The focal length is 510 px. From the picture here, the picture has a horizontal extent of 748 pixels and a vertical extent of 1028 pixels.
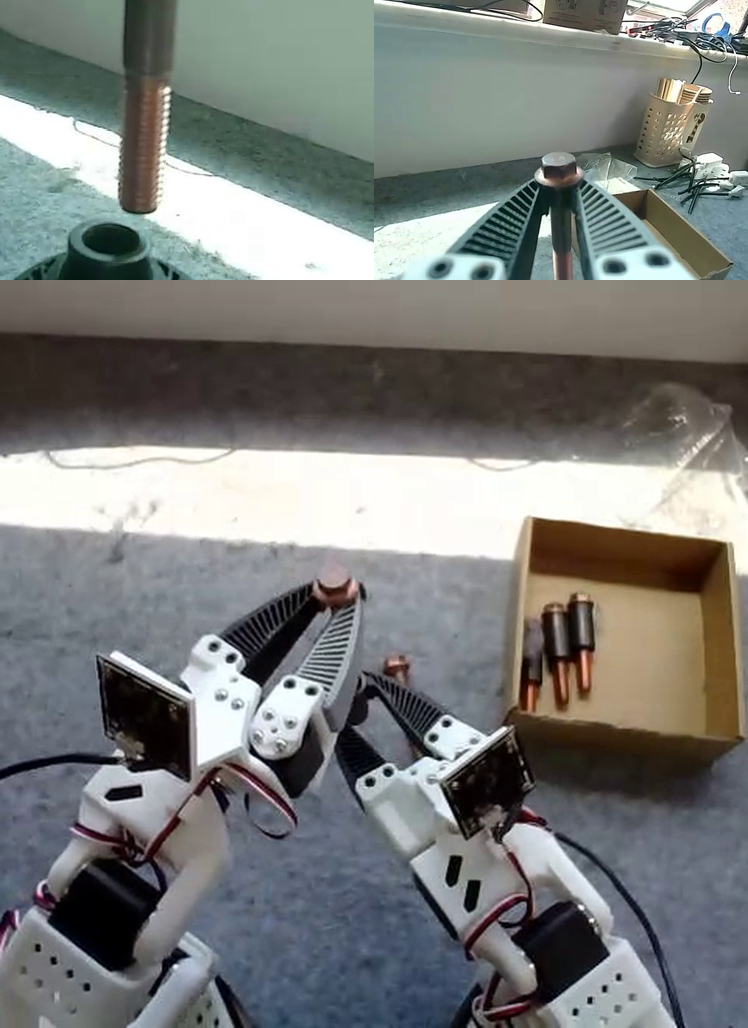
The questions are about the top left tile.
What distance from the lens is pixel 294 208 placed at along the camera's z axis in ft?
1.306

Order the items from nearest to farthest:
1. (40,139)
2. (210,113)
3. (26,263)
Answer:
(26,263) < (40,139) < (210,113)

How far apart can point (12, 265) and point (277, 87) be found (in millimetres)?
312

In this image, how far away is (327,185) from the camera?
0.435 m

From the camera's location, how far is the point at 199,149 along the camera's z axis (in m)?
0.463

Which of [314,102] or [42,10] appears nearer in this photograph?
[314,102]

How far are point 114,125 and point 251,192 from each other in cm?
15.3

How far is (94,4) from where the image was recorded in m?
0.597

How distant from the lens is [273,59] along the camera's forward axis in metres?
0.501

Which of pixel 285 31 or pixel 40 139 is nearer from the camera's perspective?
pixel 40 139

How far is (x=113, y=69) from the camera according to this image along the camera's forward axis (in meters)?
0.614

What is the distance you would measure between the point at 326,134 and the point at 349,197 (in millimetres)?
93

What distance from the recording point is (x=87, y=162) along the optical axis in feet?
1.372

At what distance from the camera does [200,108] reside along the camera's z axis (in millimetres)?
541

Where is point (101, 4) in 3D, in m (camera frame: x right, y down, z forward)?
(-0.099, -0.157, 0.592)

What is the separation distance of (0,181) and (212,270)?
6.94 inches

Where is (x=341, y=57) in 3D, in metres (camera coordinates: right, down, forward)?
(0.133, -0.071, 0.467)

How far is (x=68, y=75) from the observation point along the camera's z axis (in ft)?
1.922

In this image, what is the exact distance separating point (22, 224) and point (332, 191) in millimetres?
247

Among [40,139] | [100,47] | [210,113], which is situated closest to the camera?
[40,139]

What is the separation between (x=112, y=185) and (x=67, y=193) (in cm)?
3.7

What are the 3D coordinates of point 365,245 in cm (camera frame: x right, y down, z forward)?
(12.4, 7.4, 36.8)

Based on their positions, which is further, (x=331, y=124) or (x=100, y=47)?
(x=100, y=47)
